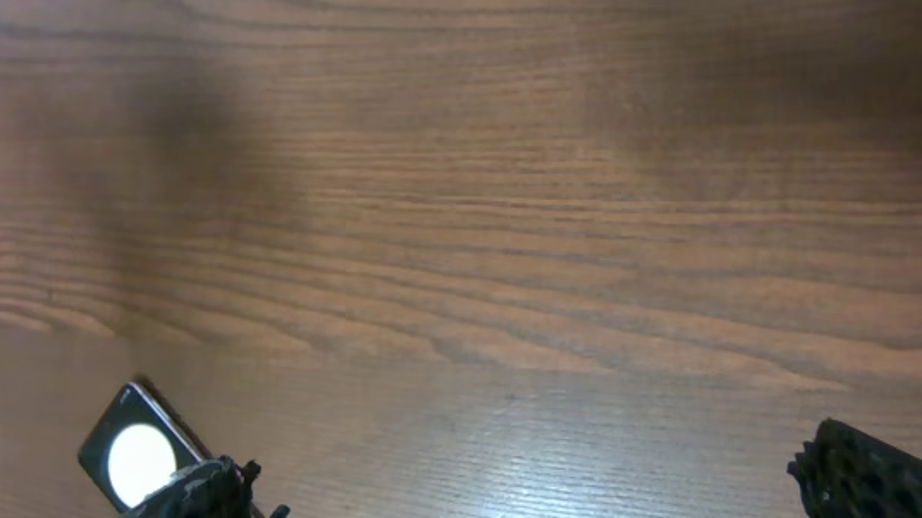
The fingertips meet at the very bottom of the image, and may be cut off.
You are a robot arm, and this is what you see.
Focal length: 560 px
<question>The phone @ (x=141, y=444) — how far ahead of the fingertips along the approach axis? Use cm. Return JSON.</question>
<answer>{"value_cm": 21.3}</answer>
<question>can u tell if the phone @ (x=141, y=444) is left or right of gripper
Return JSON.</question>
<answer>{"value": "left"}</answer>
